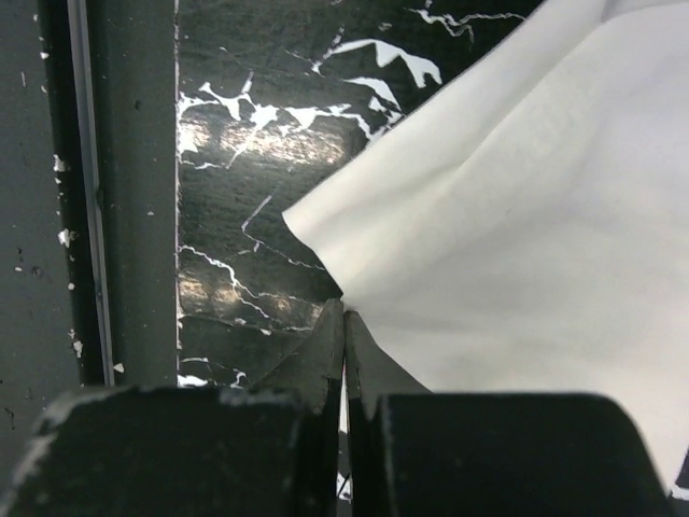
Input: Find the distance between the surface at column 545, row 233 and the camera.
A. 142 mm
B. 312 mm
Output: A
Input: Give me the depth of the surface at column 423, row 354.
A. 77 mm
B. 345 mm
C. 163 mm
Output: C
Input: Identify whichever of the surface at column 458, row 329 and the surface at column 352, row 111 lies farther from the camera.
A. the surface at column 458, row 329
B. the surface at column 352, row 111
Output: A
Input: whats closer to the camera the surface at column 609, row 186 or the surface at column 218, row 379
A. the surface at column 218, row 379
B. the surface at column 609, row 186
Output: B
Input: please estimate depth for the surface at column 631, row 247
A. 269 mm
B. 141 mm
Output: B
